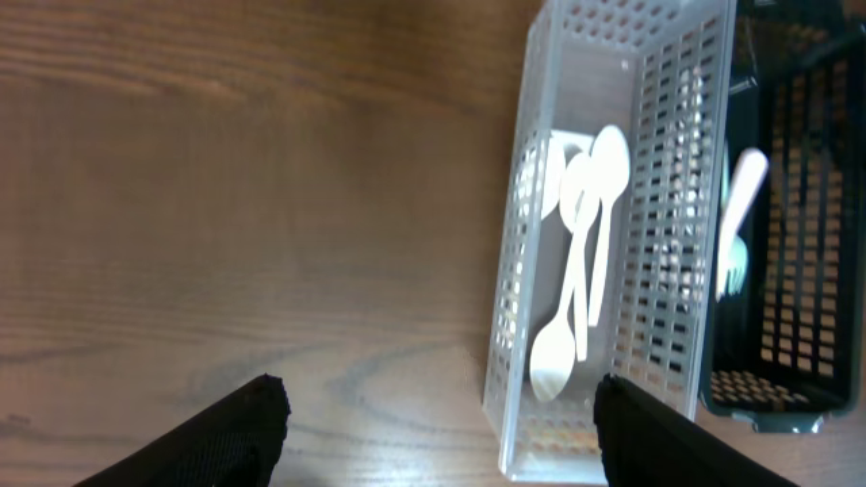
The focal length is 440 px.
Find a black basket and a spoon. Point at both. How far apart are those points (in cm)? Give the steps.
Black basket: at (780, 374), depth ≈ 35.7 cm
Spoon: at (578, 211), depth ≈ 36.6 cm
Gap in the image plane ≈ 21.2 cm
Depth gap = 36.6 - 35.7 = 0.9 cm
Straight-line distance = √(gap in the image plane² + depth gap²) = √(21.2² + 0.9²) = 21.2 cm
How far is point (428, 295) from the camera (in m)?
0.346
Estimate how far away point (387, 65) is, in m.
0.342
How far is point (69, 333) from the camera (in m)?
0.302
